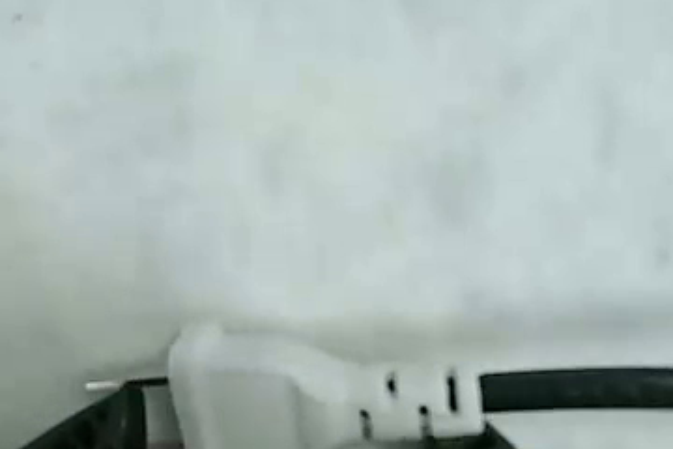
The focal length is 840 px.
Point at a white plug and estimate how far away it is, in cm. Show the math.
Pixel: (266, 405)
Endpoints: (180, 422), (429, 365)
Span in the image = sqrt((429 - 180)**2 + (422 - 365)**2) = 255 px
True span ~ 3.8 cm
Distance = focal length * true span / span in the image = 840 * 3.8 / 255 = 12.5 cm
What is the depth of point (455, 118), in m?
0.116
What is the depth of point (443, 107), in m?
0.116
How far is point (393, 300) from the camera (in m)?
0.125
